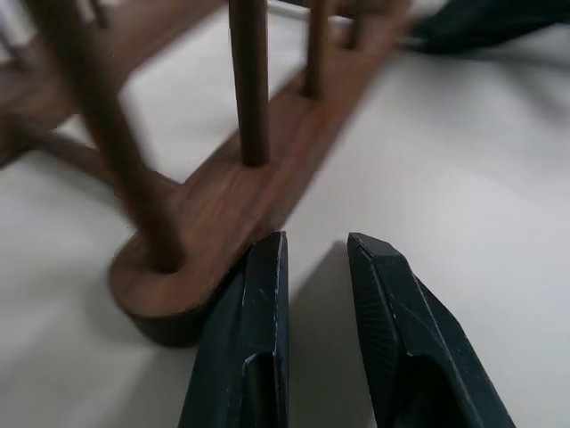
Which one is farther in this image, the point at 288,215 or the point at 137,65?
the point at 137,65

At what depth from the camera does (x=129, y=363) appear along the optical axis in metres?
0.09

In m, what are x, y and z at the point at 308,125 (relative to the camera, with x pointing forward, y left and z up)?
(0.117, -0.007, 0.030)

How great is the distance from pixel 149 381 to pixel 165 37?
17.4 centimetres

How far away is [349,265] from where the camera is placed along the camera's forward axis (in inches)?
4.01

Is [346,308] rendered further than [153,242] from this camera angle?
Yes

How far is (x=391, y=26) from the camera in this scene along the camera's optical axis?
16.7 cm

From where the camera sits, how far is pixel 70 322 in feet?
0.30

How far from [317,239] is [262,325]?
0.05 meters

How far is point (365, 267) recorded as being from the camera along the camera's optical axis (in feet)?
0.26

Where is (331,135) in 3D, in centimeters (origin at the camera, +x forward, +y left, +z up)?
(12.3, -1.6, 2.8)

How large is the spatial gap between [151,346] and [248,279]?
38mm

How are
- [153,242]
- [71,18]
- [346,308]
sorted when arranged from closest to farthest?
[71,18] < [153,242] < [346,308]

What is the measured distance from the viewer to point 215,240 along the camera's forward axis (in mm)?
87

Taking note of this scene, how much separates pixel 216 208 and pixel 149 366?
0.04 m

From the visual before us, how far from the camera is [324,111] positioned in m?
0.12

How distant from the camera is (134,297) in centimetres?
7.8

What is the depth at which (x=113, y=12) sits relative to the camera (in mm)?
173

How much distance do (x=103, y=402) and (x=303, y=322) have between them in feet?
0.17

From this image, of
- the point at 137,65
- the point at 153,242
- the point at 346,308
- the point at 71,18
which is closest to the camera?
the point at 71,18

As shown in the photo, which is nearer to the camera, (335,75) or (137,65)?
(335,75)

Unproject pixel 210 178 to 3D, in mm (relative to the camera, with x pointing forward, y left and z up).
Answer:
(101, 21, 11)

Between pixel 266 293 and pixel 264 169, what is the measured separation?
44 mm
